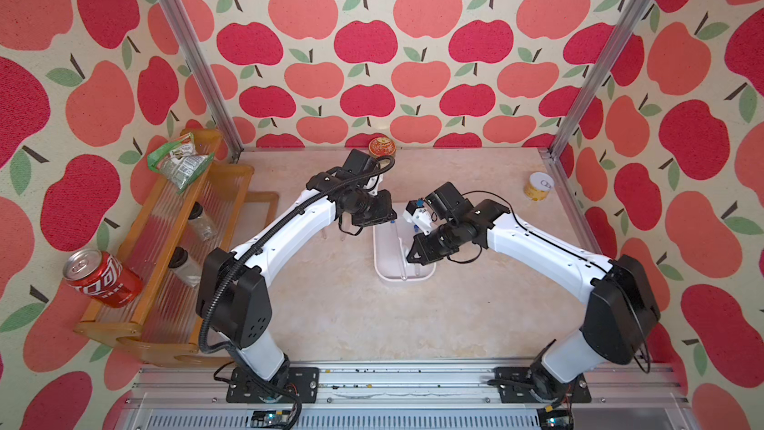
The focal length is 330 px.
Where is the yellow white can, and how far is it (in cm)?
(539, 185), 105.3 cm
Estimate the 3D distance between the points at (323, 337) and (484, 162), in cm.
78.0
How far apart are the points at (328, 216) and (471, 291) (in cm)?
52.4
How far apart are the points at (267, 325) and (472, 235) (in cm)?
37.0
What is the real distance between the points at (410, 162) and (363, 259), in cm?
41.0
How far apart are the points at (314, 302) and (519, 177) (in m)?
0.785
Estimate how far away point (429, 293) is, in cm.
89.5
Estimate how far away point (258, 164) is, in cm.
120.5
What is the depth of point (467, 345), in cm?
81.2
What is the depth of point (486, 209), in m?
0.613
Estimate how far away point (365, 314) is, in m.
0.860
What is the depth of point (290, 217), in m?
0.530
